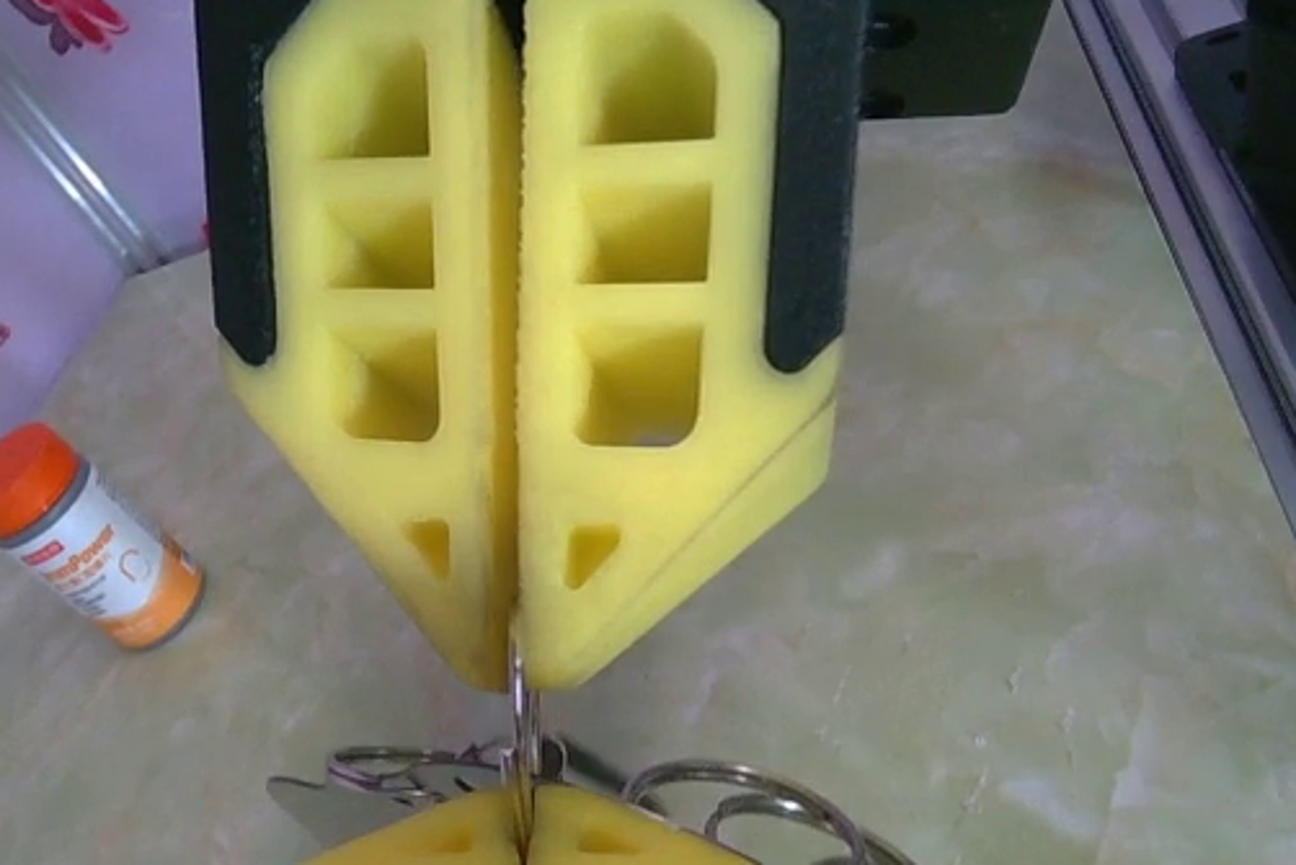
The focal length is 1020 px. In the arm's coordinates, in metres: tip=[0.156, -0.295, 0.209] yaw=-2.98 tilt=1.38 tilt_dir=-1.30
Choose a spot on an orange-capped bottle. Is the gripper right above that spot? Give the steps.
Orange-capped bottle: pixel (34, 494)
Spot straight below the gripper: (525, 778)
Error right in the picture ≈ -0.279 m
Error up in the picture ≈ 0.250 m
Picture right, in the arm's axes = (cos(yaw), sin(yaw)) = (cos(-2.98), sin(-2.98)) = (-0.987, -0.161)
Picture up, in the arm's axes = (-sin(yaw), cos(yaw)) = (0.161, -0.987)
Move = error right × picture right + error up × picture up = -0.279 × (-0.987, -0.161) + 0.250 × (0.161, -0.987) = (0.316, -0.202) m
Goal = tip + move = (0.156, -0.295) + (0.316, -0.202) = (0.472, -0.497) m
Distance to move = √(0.316² + (-0.202)²) = 0.375 m
Lined up (within 0.02 m)? 0.375 ≥ 0.02, so no
